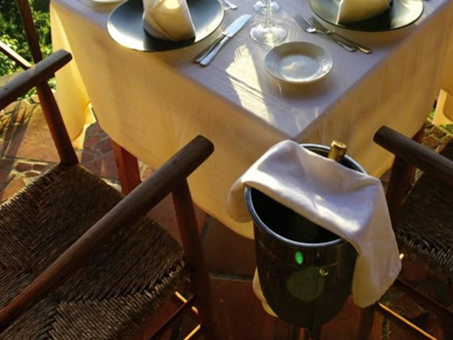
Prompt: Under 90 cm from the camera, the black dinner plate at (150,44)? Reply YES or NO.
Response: NO

